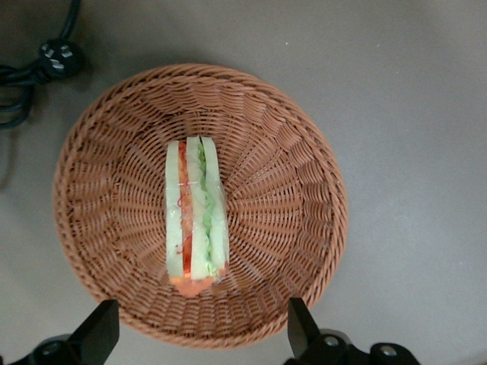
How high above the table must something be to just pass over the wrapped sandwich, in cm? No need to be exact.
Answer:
10
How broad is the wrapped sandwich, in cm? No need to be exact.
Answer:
5
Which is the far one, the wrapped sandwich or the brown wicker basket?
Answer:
brown wicker basket
